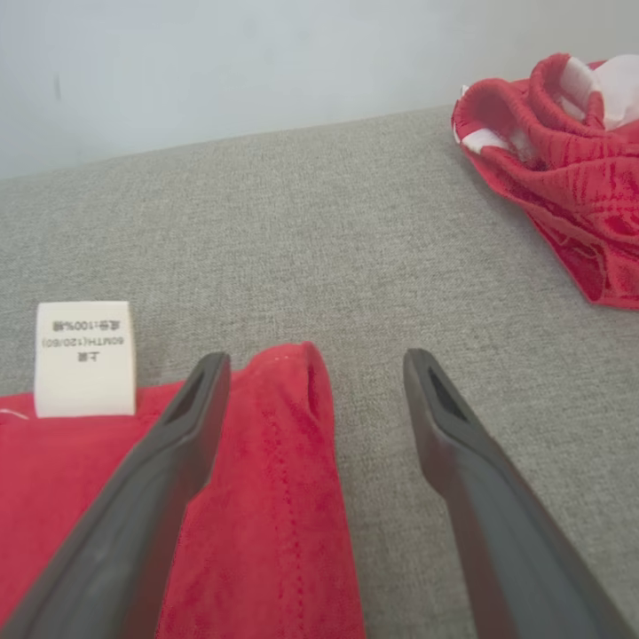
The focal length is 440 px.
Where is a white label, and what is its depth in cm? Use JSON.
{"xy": [85, 338], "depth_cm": 12.4}
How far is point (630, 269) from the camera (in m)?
0.134
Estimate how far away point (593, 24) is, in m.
0.386
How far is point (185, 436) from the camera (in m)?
0.084
